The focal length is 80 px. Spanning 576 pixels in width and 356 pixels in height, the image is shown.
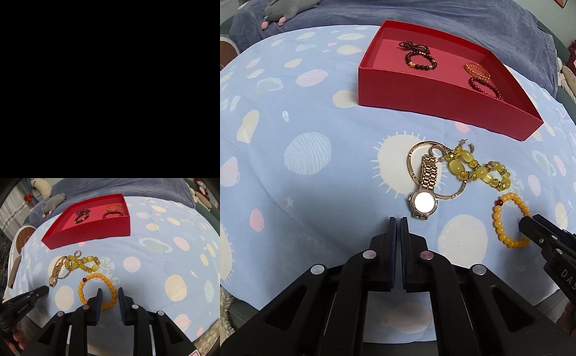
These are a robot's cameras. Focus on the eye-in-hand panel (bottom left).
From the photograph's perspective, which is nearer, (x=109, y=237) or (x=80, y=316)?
(x=80, y=316)

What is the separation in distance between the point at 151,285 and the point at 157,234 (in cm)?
12.3

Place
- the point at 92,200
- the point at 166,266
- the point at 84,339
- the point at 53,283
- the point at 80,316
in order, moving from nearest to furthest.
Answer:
1. the point at 84,339
2. the point at 80,316
3. the point at 166,266
4. the point at 53,283
5. the point at 92,200

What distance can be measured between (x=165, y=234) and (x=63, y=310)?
0.270 meters

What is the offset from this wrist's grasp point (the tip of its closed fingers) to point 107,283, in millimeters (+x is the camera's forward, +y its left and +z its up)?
(4, 5, 16)

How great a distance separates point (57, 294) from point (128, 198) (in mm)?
478

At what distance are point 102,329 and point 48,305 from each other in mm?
124

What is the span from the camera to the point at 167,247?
0.142m

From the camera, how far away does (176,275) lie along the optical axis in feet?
0.380

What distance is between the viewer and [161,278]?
120mm

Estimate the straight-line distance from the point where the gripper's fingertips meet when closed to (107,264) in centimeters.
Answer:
5.1

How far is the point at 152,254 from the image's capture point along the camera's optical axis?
142 mm

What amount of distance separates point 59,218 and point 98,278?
0.923ft

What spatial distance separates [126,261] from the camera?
0.146m

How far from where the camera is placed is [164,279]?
11.8 cm

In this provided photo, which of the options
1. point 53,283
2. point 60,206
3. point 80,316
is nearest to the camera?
point 80,316

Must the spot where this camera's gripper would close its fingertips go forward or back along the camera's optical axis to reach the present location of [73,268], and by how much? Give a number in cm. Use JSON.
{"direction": "forward", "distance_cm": 3.1}

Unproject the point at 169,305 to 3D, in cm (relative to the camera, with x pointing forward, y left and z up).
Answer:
(9.9, -8.9, -5.4)

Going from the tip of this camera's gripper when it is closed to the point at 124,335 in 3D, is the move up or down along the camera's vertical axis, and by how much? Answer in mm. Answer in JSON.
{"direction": "down", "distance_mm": 57}

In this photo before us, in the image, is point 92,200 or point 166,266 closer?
point 166,266

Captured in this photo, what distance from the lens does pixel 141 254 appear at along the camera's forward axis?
0.479 feet

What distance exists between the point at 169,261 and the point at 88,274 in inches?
5.95

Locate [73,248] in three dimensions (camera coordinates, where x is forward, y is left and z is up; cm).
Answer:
(18.9, 8.9, 5.2)

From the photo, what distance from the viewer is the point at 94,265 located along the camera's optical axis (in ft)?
0.493

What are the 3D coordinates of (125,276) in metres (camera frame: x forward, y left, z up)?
(0.134, -0.025, -0.011)

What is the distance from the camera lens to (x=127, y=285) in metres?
0.127

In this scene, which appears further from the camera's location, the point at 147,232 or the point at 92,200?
the point at 92,200
